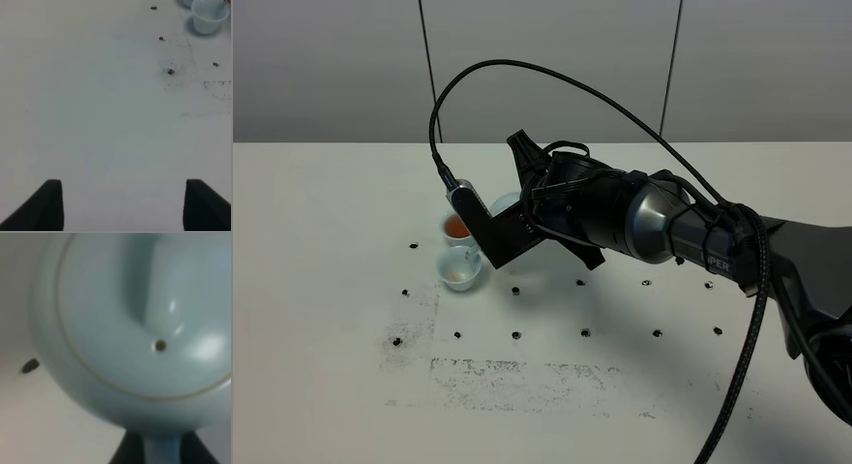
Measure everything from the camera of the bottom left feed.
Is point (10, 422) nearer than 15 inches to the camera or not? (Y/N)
Y.
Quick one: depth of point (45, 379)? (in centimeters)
Looks like 23.0 centimeters.
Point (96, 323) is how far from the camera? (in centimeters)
Point (96, 323) sits about 11.2 centimeters away.
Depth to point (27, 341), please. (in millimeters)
Estimated at 205 millimeters.
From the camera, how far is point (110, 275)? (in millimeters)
The depth is 111 millimeters.
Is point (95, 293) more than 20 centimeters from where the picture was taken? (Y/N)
N.
